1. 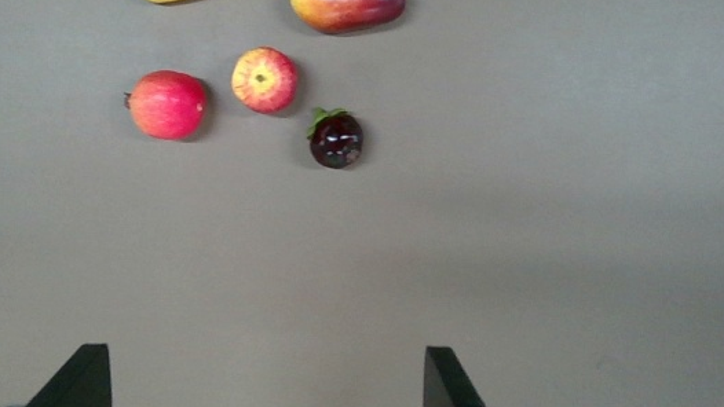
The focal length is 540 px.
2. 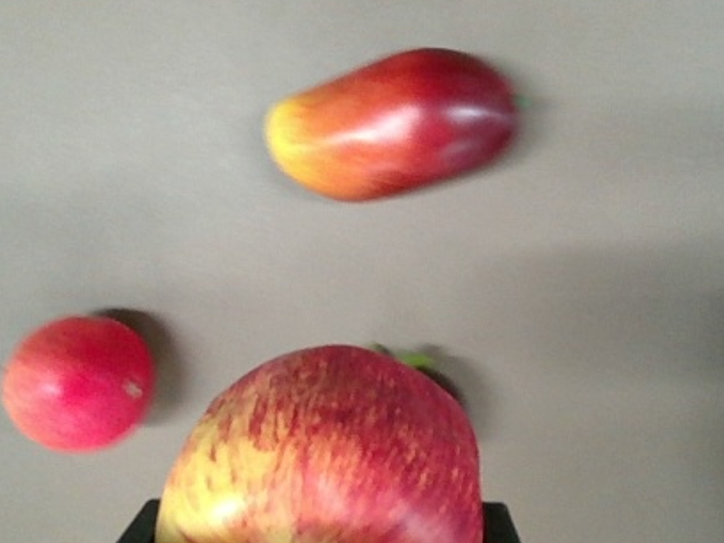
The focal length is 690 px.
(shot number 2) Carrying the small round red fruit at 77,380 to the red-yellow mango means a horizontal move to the right in the frame.
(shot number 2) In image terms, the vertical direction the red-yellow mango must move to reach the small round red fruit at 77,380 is down.
